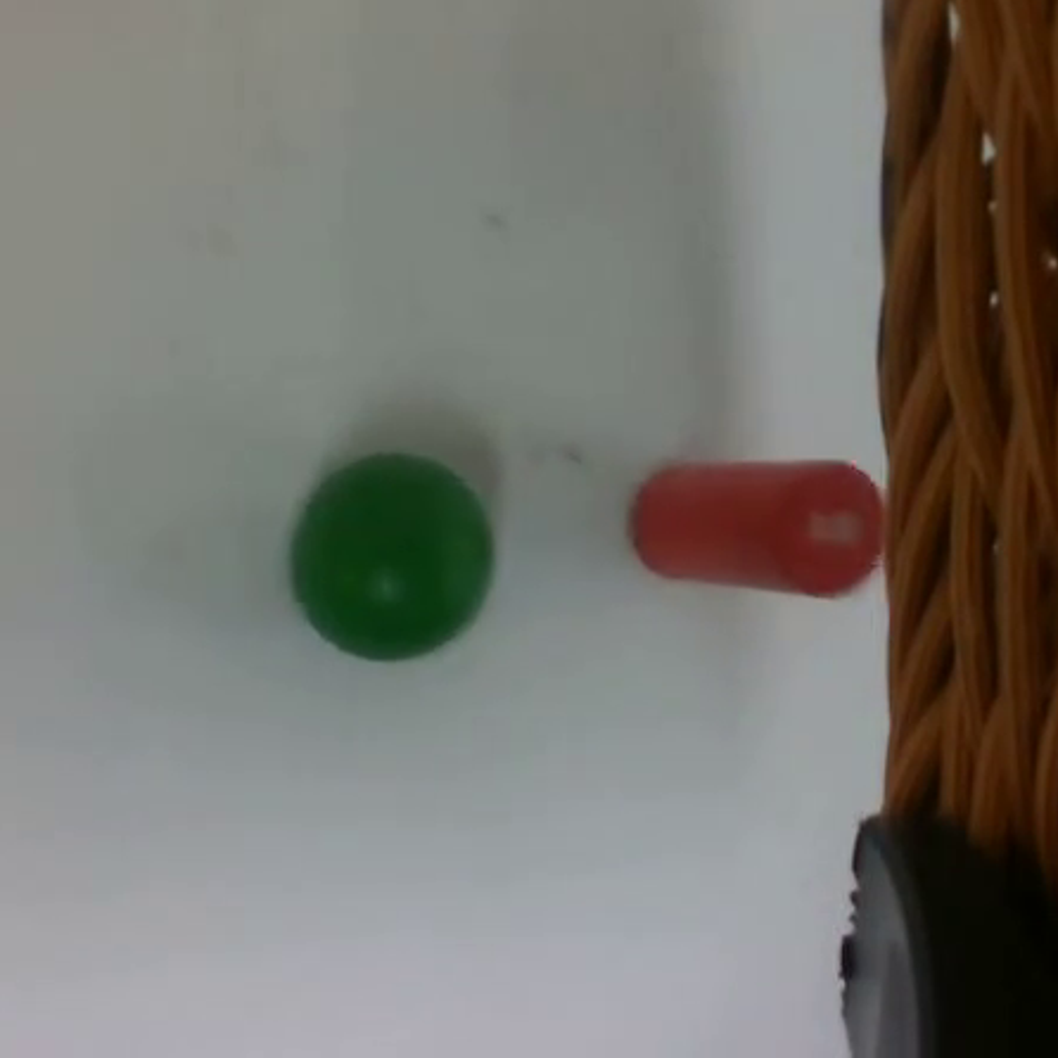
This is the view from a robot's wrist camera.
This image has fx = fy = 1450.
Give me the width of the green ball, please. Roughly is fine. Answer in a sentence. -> The span of the green ball from edge to edge is 4 centimetres.
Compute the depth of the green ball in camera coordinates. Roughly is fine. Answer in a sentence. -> The green ball lies at roughly 29 centimetres from the camera.
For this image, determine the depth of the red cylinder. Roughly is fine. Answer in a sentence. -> As far as I can tell, the red cylinder is 31 centimetres from the camera.
